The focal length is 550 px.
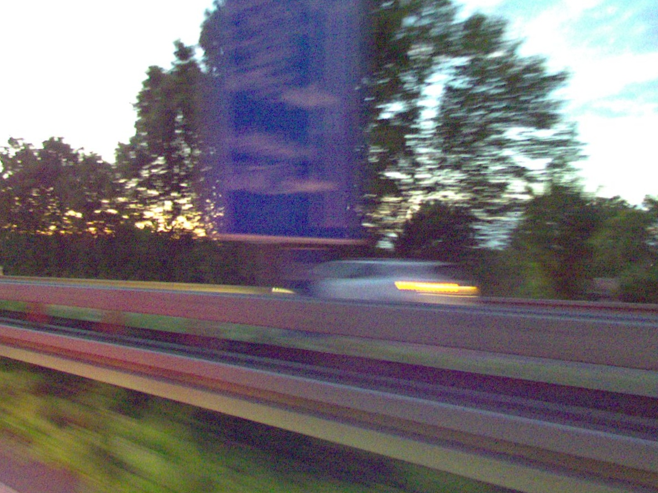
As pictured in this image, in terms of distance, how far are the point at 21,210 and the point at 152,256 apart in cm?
1300

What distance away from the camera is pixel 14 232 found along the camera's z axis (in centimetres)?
3589

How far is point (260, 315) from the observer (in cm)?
1730

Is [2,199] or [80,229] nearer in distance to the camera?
[80,229]

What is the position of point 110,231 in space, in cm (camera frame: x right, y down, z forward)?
(-1231, -80, 2999)

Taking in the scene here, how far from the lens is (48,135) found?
112 ft

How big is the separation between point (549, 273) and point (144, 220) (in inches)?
759

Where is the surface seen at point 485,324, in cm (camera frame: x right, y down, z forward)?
(301, 147, 1134)

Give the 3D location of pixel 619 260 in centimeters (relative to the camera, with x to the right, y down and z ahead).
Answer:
(2581, 117, 5370)

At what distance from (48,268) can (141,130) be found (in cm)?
1377

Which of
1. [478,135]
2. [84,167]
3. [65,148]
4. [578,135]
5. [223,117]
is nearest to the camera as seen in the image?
[223,117]

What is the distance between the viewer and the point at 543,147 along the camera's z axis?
70.6 ft

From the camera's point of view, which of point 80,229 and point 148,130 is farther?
point 80,229

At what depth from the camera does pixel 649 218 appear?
50.5 metres

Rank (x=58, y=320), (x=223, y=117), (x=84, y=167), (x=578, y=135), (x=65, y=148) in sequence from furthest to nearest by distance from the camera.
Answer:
(x=65, y=148), (x=84, y=167), (x=578, y=135), (x=58, y=320), (x=223, y=117)

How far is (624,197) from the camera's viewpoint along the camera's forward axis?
2733 centimetres

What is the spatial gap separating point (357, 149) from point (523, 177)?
41.0 feet

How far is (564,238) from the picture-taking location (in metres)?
28.3

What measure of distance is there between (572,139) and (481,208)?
141 inches

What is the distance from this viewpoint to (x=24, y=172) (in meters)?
32.5

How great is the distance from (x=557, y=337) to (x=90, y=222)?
22606 mm

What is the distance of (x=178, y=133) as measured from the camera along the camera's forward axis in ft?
75.5

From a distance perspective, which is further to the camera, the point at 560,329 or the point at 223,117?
the point at 560,329
